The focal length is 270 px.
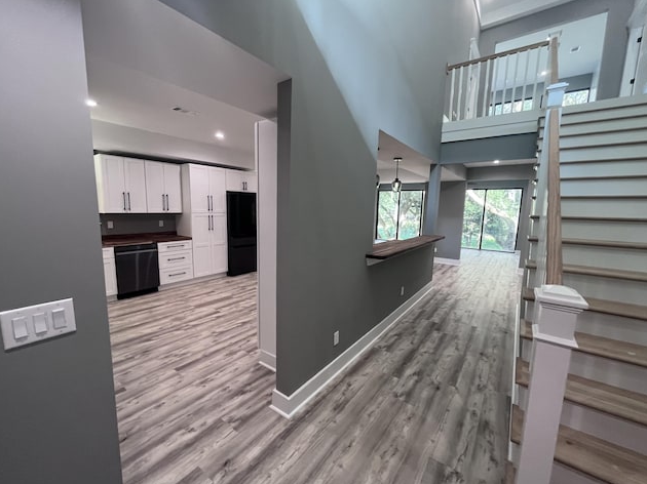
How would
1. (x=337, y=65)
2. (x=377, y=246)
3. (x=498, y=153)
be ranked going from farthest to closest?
(x=498, y=153) > (x=377, y=246) > (x=337, y=65)

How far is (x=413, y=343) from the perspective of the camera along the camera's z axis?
306 centimetres

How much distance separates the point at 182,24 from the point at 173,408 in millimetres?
2341

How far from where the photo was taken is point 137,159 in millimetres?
4317

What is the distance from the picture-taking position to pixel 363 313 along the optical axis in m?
2.76

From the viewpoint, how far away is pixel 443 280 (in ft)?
19.0

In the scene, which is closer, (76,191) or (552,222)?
(76,191)

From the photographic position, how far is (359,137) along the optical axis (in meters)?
2.33

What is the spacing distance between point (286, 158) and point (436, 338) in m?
2.73

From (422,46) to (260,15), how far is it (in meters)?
3.01

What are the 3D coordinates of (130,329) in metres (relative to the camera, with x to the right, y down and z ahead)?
(-2.23, 1.02, 3.13)

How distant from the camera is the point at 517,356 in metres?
2.49

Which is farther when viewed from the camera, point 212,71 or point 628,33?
point 628,33

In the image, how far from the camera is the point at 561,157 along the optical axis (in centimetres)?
297

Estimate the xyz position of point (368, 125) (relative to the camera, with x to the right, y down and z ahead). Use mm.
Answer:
(403, -1049, 2423)

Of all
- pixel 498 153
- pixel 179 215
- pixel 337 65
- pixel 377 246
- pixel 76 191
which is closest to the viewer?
pixel 76 191

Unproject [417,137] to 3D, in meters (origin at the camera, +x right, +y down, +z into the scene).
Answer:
(1.24, -1.37, 3.55)

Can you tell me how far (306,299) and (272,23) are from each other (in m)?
1.68

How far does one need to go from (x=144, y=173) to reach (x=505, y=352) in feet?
18.5

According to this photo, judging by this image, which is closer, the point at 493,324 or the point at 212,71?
the point at 212,71

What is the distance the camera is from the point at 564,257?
2.12 m

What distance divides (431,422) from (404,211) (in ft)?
29.7

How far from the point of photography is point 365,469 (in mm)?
1559
